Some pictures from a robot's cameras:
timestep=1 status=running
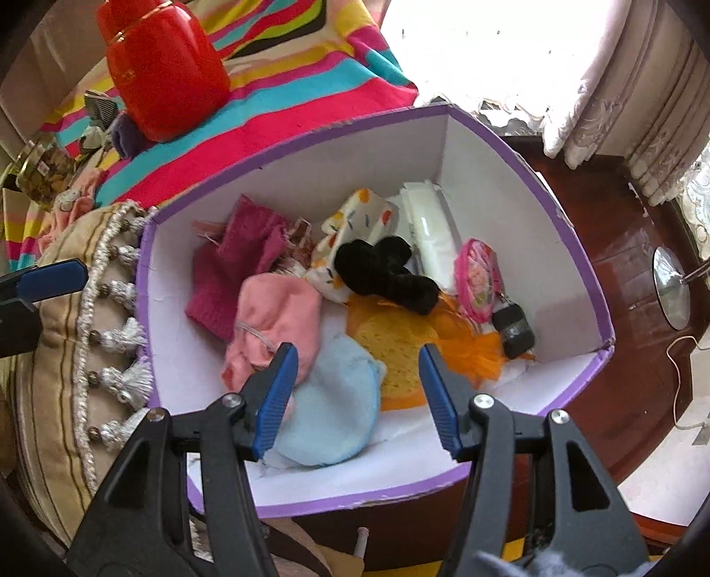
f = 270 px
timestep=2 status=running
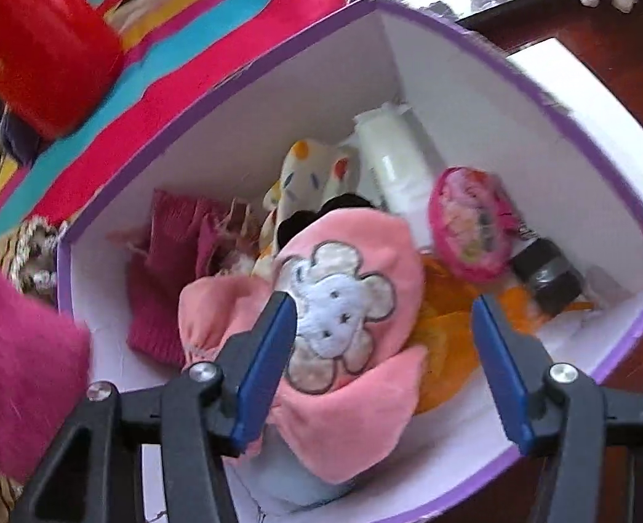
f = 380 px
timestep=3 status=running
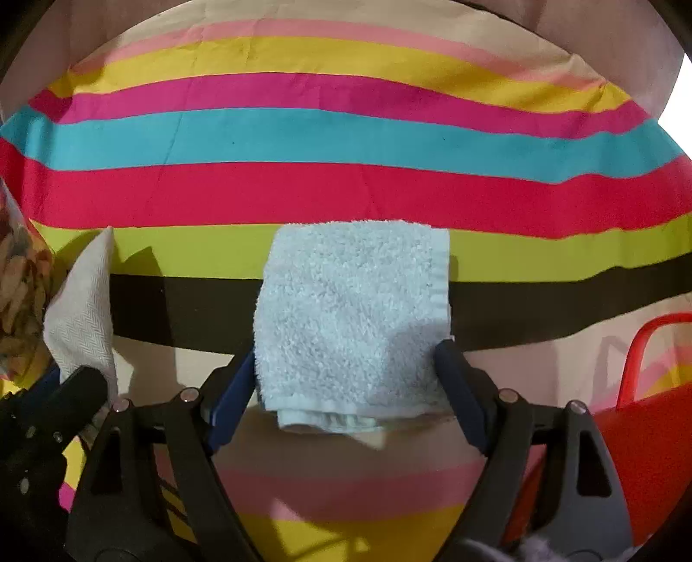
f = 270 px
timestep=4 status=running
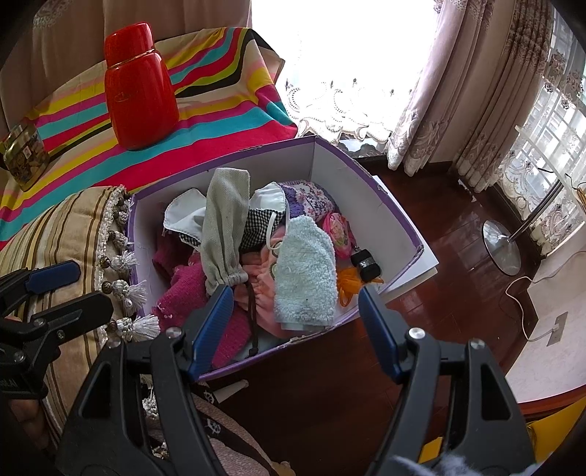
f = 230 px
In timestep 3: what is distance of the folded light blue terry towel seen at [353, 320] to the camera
About 0.116 metres
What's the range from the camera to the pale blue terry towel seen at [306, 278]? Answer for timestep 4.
About 0.203 metres
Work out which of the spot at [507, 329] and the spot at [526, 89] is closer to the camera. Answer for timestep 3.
The spot at [507, 329]
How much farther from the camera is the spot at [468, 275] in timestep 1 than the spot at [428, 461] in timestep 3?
0.103 metres
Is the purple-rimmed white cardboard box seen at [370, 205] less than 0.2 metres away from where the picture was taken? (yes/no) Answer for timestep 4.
No
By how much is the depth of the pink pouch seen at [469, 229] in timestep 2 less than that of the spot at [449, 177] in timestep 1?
0.071 metres
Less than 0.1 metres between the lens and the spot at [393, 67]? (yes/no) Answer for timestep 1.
No
